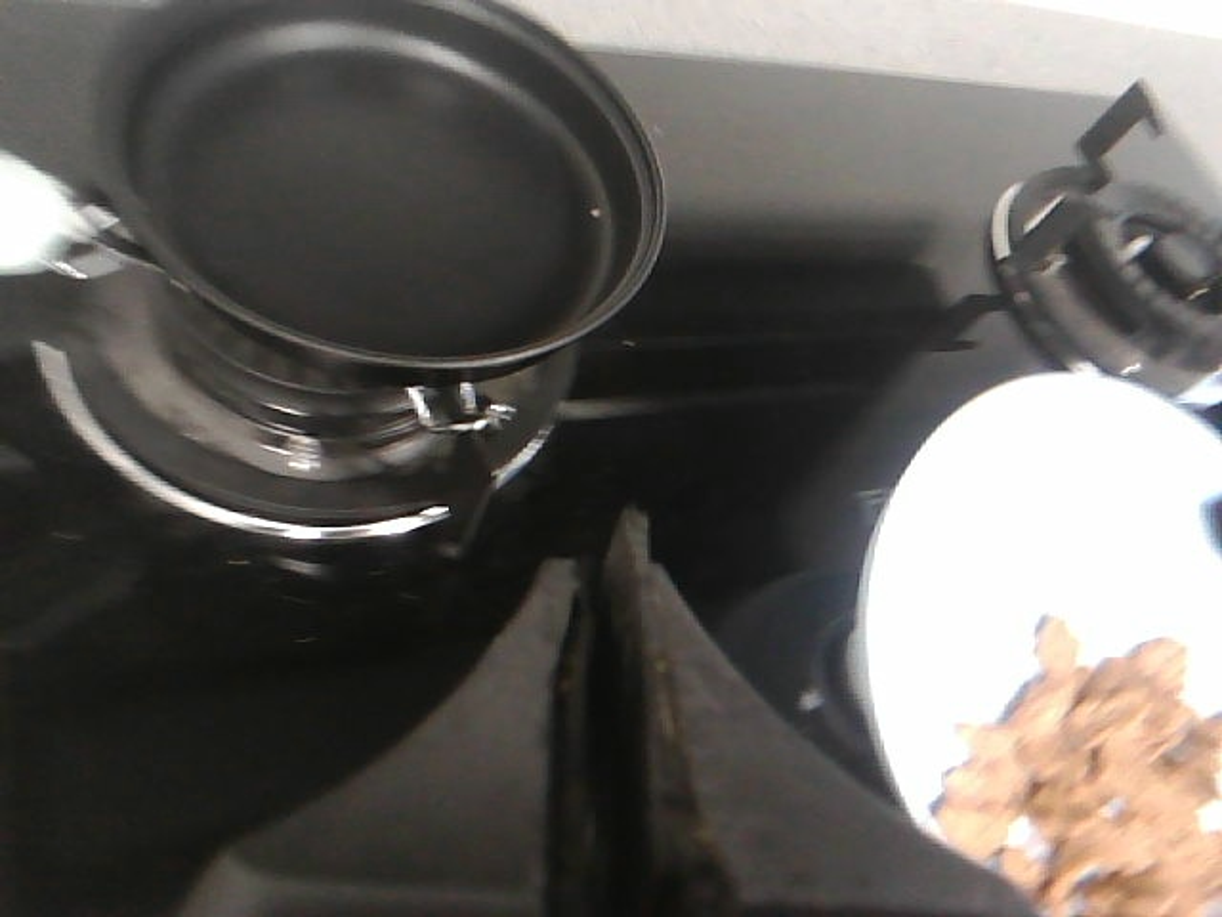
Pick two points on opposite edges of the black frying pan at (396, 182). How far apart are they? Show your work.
Real size ~ 16.6 cm
Edges: (100, 185), (659, 185)
Apparent size = 659 - 100 = 559 px
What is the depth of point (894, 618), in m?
0.276
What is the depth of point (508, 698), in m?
0.084
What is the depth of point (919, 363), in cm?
42.7
